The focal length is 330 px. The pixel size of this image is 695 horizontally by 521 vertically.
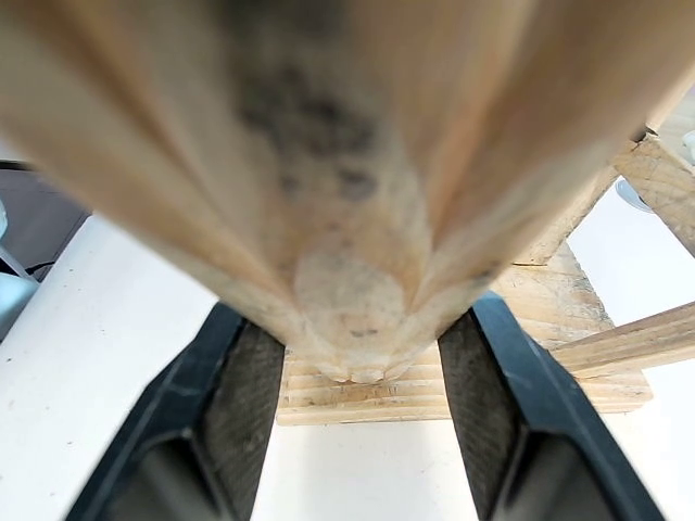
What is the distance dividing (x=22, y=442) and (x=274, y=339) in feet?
0.655

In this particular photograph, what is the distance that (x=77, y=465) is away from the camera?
0.169 meters

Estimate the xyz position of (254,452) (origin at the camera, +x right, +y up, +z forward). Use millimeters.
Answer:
(-21, -38, 70)

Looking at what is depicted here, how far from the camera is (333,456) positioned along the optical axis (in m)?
0.177

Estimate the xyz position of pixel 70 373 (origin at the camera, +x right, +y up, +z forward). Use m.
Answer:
(-0.170, -0.061, 0.196)

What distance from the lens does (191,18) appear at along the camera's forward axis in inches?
1.20

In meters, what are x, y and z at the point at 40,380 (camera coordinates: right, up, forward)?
(-0.185, -0.064, 0.193)

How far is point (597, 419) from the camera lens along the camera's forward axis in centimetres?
5.4

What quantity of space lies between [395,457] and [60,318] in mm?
231

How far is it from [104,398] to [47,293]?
0.323 feet

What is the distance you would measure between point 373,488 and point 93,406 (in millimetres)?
162

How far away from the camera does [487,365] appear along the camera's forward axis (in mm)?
61

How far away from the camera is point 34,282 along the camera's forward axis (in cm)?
23.3

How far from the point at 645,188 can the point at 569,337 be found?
0.100m

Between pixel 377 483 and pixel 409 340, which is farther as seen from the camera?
pixel 377 483

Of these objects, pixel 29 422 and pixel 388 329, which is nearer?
pixel 388 329

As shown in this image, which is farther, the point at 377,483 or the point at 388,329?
the point at 377,483

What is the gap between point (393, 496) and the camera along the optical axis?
16.9 centimetres

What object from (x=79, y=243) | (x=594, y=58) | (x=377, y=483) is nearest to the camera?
(x=594, y=58)

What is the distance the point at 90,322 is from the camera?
0.217 meters

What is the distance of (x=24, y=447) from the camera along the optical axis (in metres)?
0.171

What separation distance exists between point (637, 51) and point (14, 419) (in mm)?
282

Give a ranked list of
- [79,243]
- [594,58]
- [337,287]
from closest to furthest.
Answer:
[594,58], [337,287], [79,243]
